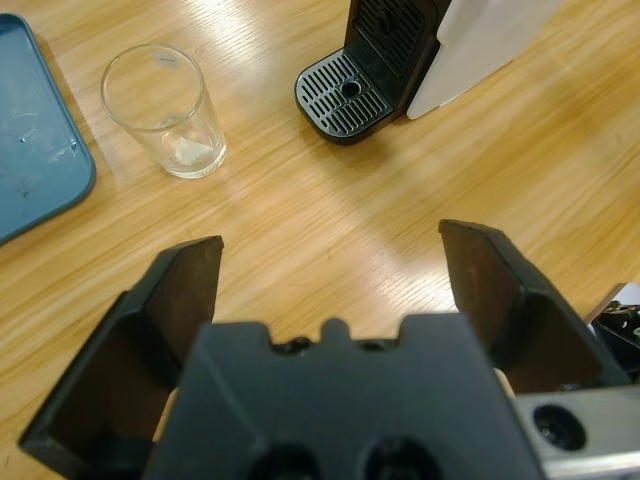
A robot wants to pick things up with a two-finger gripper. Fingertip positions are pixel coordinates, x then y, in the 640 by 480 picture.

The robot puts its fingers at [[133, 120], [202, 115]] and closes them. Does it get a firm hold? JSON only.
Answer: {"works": false, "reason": "too_narrow"}

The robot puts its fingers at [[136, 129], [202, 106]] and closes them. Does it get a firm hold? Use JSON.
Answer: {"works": false, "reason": "too_narrow"}

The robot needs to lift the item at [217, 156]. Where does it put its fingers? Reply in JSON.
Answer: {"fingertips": [[114, 137], [219, 87]]}

